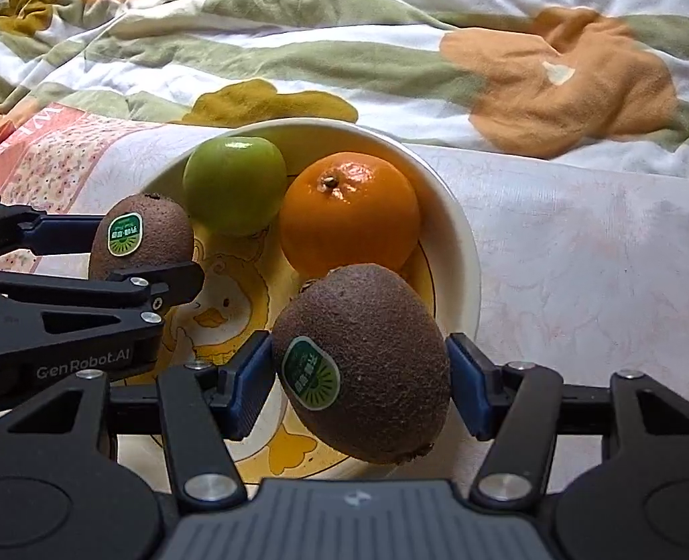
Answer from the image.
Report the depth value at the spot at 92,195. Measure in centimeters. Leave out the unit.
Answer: 32.6
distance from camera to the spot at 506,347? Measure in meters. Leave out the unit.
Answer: 0.211
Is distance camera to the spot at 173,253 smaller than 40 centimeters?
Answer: Yes
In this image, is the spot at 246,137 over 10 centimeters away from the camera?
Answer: Yes
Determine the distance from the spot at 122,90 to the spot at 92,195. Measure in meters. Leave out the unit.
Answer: 0.521
